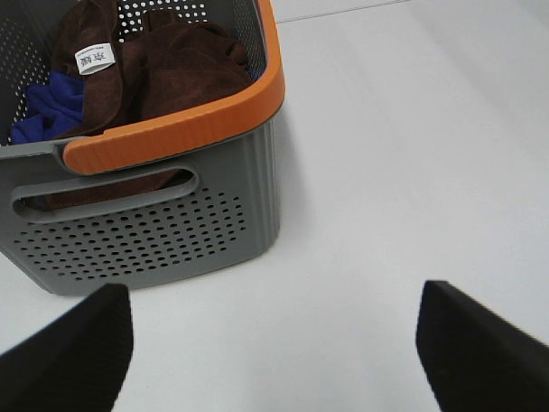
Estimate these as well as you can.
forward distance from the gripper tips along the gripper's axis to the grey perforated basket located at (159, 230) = 8.3 in
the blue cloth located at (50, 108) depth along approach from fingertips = 14.1 in
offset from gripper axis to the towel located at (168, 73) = 3.9 in to the left / 1.2 in up
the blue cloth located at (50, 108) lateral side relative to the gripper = left
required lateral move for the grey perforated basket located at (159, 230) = left
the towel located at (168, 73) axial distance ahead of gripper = 13.9 in
